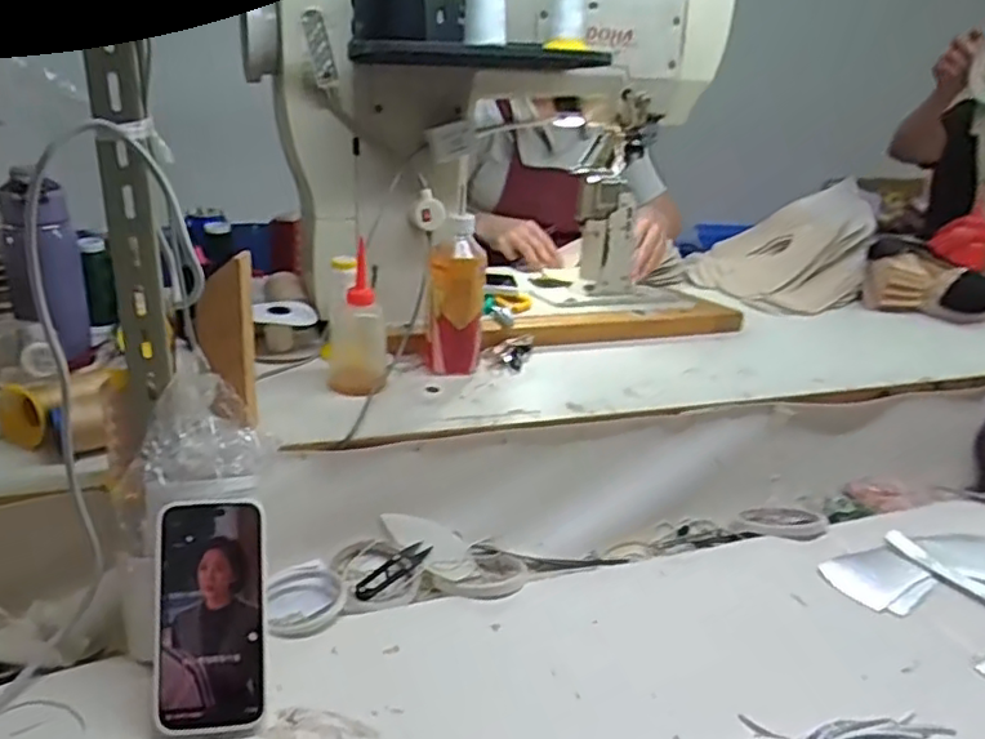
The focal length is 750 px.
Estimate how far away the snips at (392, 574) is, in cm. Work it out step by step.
Endpoints: (357, 600), (429, 547)
True size ~ 8.6 cm
Size in the image = sqrt((429 - 357)**2 + (600 - 547)**2) = 89 px
Depth = focal length * true size / size in the image = 750 * 8.6 / 89 = 72.5 cm
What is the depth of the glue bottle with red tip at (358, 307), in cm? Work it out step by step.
Endpoints: (358, 238), (357, 396)
True size ~ 17.5 cm
Size in the image = sqrt((358 - 357)**2 + (396 - 238)**2) = 158 px
Depth = focal length * true size / size in the image = 750 * 17.5 / 158 = 83.1 cm
